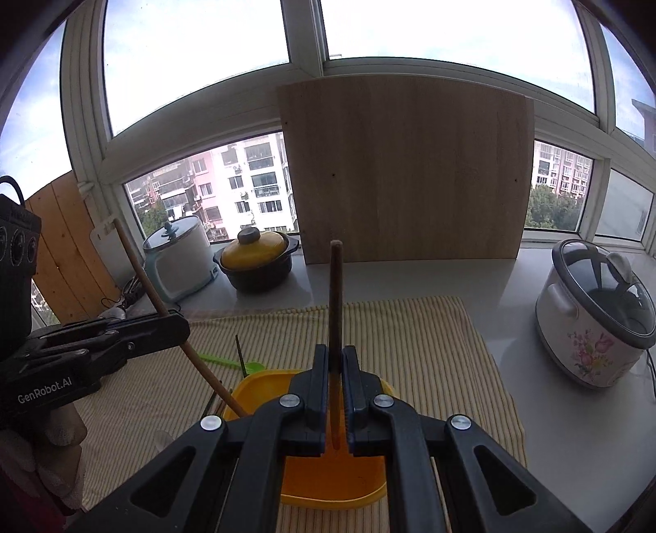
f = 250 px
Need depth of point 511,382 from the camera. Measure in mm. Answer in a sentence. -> In camera coordinates, point 511,382 has a depth of 291 mm.
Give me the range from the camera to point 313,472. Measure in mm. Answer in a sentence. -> The range from the camera to point 313,472 is 243 mm.
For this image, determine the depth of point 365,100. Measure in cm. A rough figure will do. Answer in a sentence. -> From the lens, point 365,100 is about 38 cm away.
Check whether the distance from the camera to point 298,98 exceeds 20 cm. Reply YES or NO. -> YES
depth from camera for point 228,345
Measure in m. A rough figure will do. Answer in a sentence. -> Measured from the camera, point 228,345 is 0.42 m away.
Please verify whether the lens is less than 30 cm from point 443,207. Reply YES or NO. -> NO
